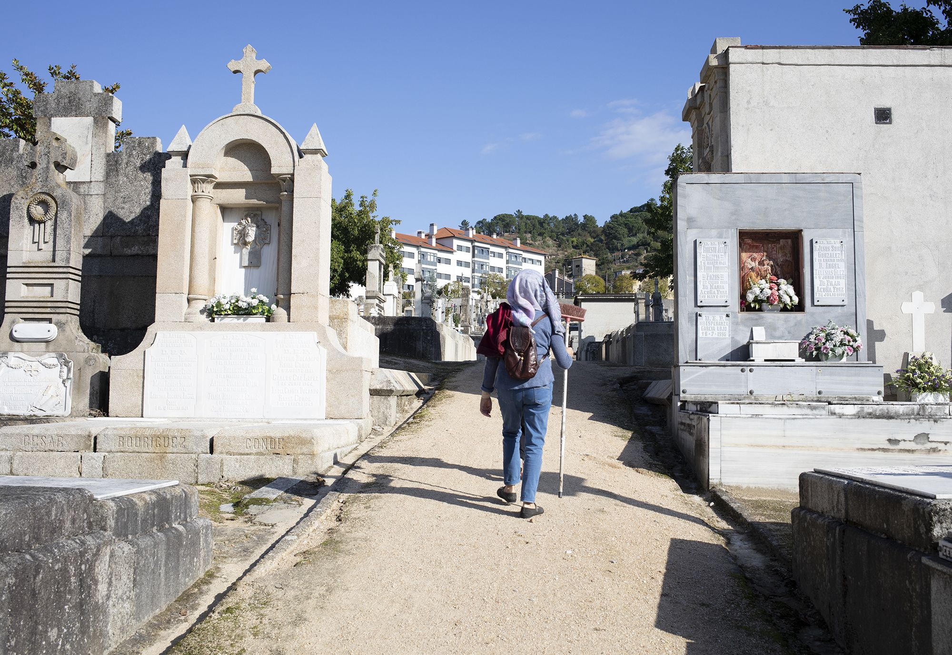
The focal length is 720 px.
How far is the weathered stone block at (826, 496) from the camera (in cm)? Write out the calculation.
Edges: (799, 496), (845, 496)
True span ≈ 24.6 cm
Span in pixels = 845 − 799 = 46 px
Depth = focal length × true span ÷ span in pixels = 720 × 24.6 ÷ 46 = 385.0 cm
